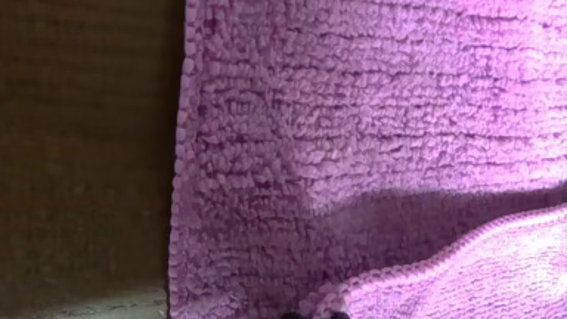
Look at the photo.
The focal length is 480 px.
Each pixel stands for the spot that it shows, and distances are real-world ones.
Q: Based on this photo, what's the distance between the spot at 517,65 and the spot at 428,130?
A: 3.5 cm
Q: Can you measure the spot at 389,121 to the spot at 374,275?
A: 3.8 cm
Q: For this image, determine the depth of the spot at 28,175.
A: 8.1 cm
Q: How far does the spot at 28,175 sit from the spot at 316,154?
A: 5.4 cm
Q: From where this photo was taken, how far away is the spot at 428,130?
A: 11.9 cm
